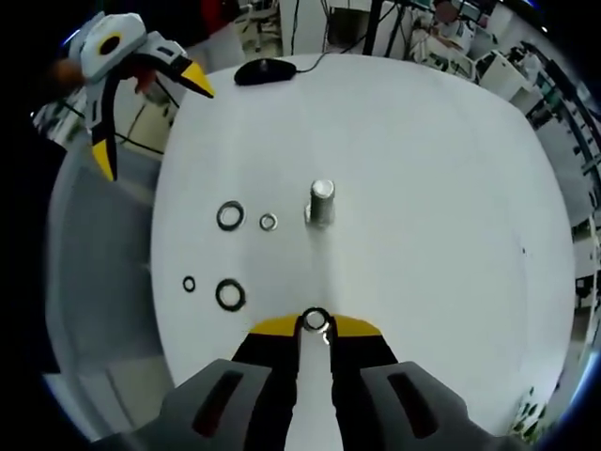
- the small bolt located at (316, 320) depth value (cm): 12.2
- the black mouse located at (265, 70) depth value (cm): 25.2
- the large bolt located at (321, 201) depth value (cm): 15.2
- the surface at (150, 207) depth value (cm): 21.9
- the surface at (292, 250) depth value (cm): 20.0
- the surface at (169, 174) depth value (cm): 22.9
